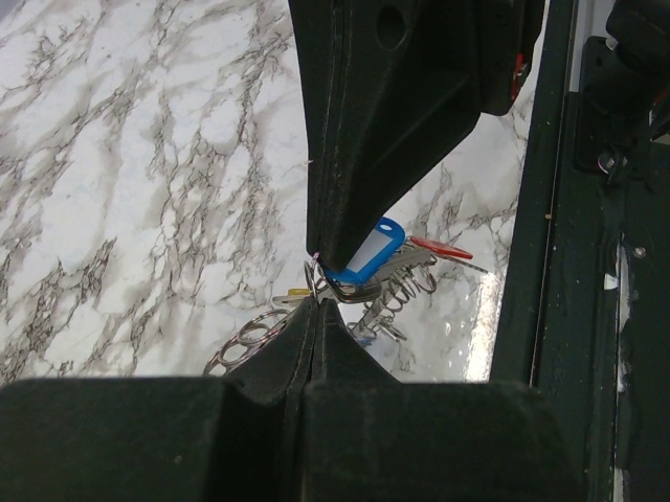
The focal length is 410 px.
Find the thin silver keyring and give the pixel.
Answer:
(249, 337)

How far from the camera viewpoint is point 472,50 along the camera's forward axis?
12.4cm

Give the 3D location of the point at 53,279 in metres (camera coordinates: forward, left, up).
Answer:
(0.394, 0.276, -0.023)

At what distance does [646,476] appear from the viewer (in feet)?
1.00

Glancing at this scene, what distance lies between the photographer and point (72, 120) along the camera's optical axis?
0.48 m

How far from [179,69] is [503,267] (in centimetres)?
44.4

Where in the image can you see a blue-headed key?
[372, 251]

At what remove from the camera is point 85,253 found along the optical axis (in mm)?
404

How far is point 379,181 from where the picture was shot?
14.0cm

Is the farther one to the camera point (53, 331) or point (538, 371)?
point (53, 331)

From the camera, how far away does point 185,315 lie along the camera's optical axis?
37.4 centimetres

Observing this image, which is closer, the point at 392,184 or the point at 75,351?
the point at 392,184

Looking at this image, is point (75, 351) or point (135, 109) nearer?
point (75, 351)

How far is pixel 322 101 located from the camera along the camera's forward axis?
0.12 metres

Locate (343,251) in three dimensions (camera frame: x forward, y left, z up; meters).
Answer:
(0.143, -0.002, 0.002)

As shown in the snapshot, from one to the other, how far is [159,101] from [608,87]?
1.634 ft

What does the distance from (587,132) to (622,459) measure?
1.042ft

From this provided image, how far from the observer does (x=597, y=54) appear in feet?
1.55

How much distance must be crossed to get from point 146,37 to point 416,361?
0.53 metres
